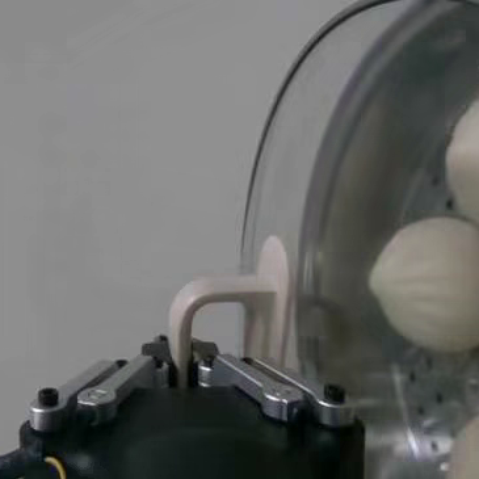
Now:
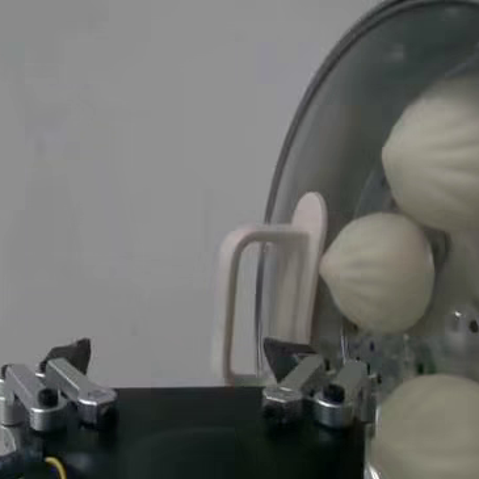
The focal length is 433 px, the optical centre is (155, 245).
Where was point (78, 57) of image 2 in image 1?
[94, 51]
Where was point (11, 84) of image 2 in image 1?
[26, 84]
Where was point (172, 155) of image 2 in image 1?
[197, 150]
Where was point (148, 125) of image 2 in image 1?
[171, 119]
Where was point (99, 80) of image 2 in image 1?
[117, 75]
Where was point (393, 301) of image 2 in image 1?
[458, 319]
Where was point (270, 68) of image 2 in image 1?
[300, 51]
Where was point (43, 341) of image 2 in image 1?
[72, 347]
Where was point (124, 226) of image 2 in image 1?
[149, 226]
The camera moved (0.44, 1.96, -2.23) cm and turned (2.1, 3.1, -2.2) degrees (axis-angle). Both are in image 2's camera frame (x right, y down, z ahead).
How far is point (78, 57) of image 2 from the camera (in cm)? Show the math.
Match in image 1: (94, 51)
Lens distortion: small
Without the rotation = (94, 51) rotated by (-2.1, -3.1, 2.2) degrees = (78, 66)
Shift in y = 66 - 57 = 9 px, too small to triangulate
Estimated depth ≈ 52.7 cm
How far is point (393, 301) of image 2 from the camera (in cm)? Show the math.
Match in image 1: (458, 319)
Lens distortion: small
Without the rotation = (458, 319) rotated by (-2.1, -3.1, 2.2) degrees = (423, 343)
Shift in y = 343 - 301 = 42 px
Pixels from centre = 343 - 245 = 98 px
Depth = (focal length · move down - pixels from centre · move ahead) / shift = (433 · 1.96 - 98 · (-2.23)) / 42 = (848.68 - (-218.54)) / 42 = 1067.22 / 42 = 25.4 cm
